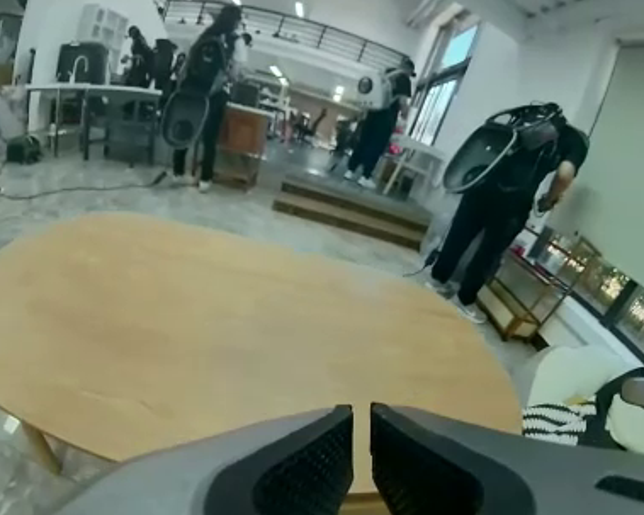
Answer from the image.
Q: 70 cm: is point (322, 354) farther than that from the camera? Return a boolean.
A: false
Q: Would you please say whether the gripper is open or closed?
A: The gripper is nearly closed, with just a narrow gap between its fingers.
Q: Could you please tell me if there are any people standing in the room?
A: Yes, there are several.
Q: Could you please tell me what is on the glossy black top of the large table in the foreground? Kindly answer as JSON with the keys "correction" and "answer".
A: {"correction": "The large table in the foreground has a light wood-coloured top, not a glossy black one.", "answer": "Nothing appears to be resting on the visible part of it."}
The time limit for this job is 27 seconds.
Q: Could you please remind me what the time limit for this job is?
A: The time limit for this job is 27 seconds.
